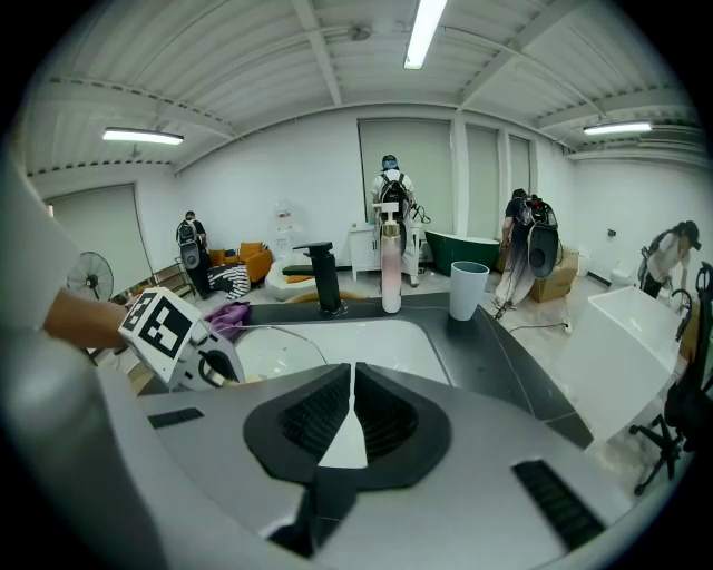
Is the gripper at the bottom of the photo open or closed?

The gripper looks nearly closed, with just a narrow gap at the tips of its jaws.

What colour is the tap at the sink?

Black.

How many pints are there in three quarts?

There are six pints in three quarts.

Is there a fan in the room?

Yes, on the left.

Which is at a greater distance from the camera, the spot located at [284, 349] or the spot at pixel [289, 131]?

spot at pixel [289, 131]

